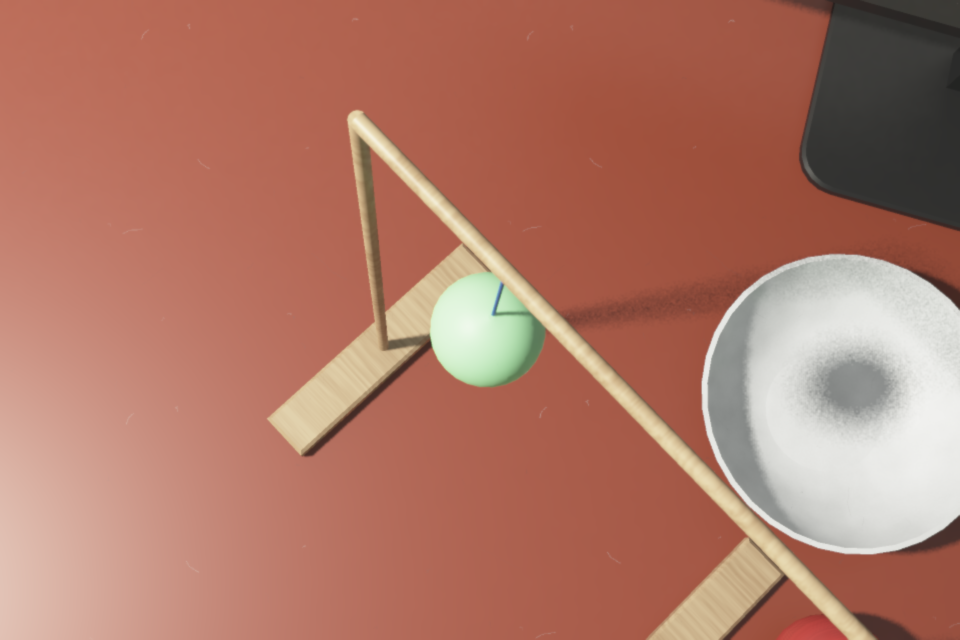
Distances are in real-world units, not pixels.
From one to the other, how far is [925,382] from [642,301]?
0.178m

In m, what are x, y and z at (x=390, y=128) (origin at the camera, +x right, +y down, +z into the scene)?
(-0.057, -0.122, 0.781)

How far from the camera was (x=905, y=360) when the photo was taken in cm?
75.2

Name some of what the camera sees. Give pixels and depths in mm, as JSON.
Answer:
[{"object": "ball", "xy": [484, 335], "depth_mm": 433}]

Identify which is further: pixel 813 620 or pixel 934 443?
pixel 934 443

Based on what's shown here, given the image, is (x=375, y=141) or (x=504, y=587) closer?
(x=375, y=141)

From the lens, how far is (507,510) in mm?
732

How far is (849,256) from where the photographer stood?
724mm

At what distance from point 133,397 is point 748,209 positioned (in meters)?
0.401

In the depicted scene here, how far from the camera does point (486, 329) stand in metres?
0.433

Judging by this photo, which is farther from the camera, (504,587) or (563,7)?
(563,7)

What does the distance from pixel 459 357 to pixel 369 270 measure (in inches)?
5.11

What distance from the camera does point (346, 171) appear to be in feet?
2.535

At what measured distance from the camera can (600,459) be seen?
0.742 meters

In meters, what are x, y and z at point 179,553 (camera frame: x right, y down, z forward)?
(-0.176, 0.137, 0.716)

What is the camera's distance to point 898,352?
0.753 metres

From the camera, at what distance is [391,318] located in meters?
0.742

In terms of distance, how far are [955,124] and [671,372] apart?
0.250 meters
